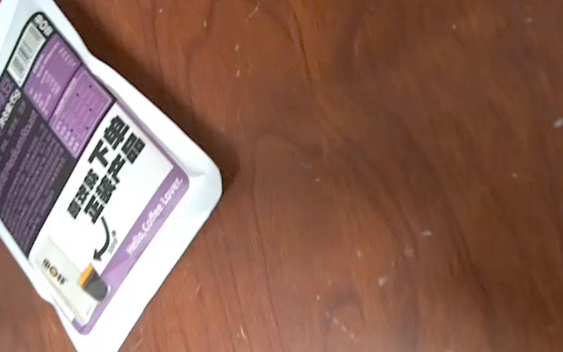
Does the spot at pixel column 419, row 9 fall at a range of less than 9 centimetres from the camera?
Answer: no
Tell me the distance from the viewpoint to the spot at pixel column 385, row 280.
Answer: 13.0 centimetres
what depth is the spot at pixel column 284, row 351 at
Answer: 14.3 centimetres
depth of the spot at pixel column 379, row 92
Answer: 12.9 centimetres
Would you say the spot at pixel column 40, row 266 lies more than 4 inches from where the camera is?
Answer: yes
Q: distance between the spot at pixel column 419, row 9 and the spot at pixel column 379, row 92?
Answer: 2.1 centimetres
